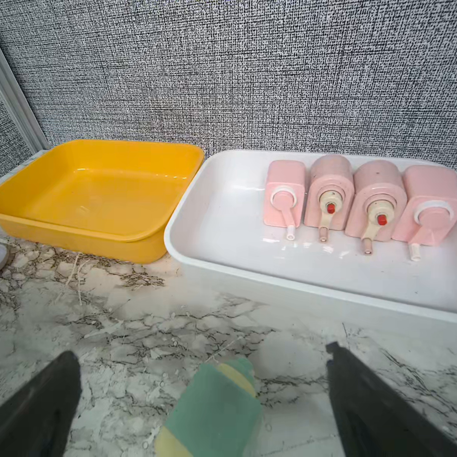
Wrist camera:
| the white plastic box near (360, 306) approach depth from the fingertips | 12 cm. |
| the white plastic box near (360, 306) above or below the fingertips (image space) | Above. |
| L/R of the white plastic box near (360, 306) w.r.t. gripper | Right. |
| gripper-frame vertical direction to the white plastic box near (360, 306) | Down. |
